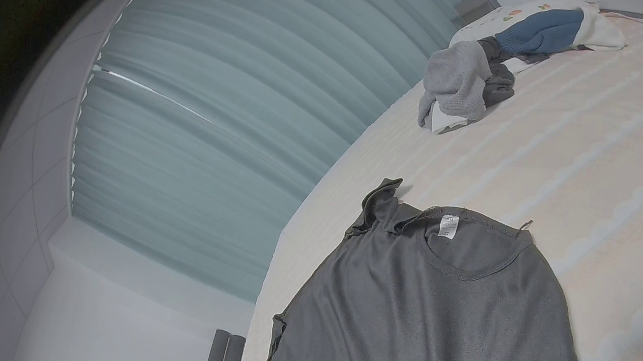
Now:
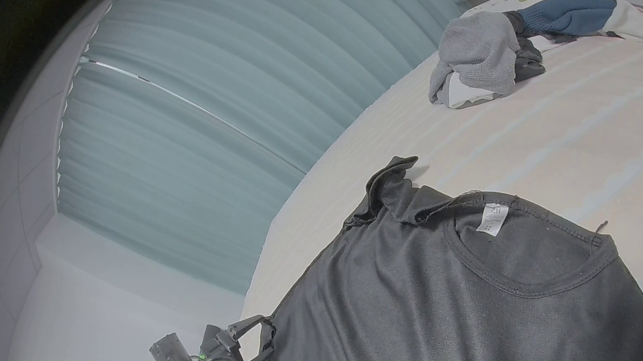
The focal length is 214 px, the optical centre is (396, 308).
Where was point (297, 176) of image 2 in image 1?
[302, 188]
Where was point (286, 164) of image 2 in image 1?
[293, 177]
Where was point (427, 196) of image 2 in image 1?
[404, 211]
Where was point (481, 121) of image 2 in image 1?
[455, 145]
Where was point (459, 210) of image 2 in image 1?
[428, 220]
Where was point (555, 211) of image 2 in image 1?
[495, 217]
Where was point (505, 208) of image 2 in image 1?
[456, 218]
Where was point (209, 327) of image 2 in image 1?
[218, 331]
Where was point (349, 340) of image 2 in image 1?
[346, 323]
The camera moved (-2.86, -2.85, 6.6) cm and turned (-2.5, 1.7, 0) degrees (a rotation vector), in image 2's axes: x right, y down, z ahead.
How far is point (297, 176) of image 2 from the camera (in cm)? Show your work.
Same point in image 1: (302, 188)
Lens distortion: too large to triangulate
Estimated depth ≈ 129.8 cm
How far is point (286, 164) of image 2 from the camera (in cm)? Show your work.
Same point in image 1: (293, 177)
Lens distortion: too large to triangulate
Estimated depth ≈ 121.5 cm
